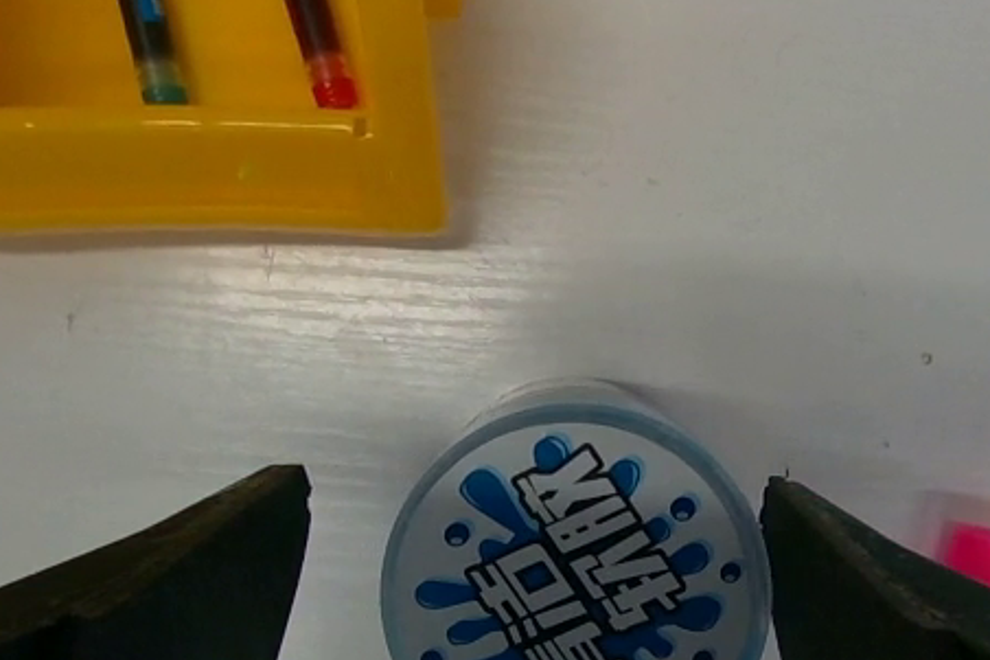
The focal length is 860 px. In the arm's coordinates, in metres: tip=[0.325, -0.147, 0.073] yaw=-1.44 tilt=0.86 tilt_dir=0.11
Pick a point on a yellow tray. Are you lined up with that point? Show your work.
Yellow tray: at (5, 117)
Spot straight below the gripper: (528, 494)
Offset right in the image ≈ -0.099 m
Offset up in the image ≈ 0.068 m
Image right, in the arm's axes = (cos(yaw), sin(yaw)) = (cos(-1.44), sin(-1.44)) = (0.130, -0.991)
Image up, in the arm's axes = (-sin(yaw), cos(yaw)) = (0.991, 0.130)
Move = offset right × image right + offset up × image up = -0.099 × (0.130, -0.991) + 0.068 × (0.991, 0.130) = (0.055, 0.107) m
New position = tip + move = (0.325, -0.147) + (0.055, 0.107) = (0.380, -0.040) m
Length of the move = √(0.055² + 0.107²) = 0.120 m
Lined up (within 0.02 m)? 0.120 ≥ 0.02, so no
